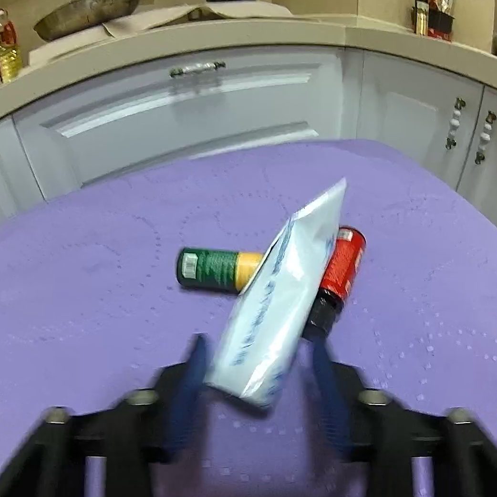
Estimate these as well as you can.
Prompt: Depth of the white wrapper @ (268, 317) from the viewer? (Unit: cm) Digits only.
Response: 12.6

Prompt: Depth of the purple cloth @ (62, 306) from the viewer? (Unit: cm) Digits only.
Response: 17.2

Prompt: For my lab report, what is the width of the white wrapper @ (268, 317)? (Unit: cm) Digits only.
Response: 3.0

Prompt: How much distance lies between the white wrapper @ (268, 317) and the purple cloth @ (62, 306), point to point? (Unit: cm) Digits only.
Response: 15.1

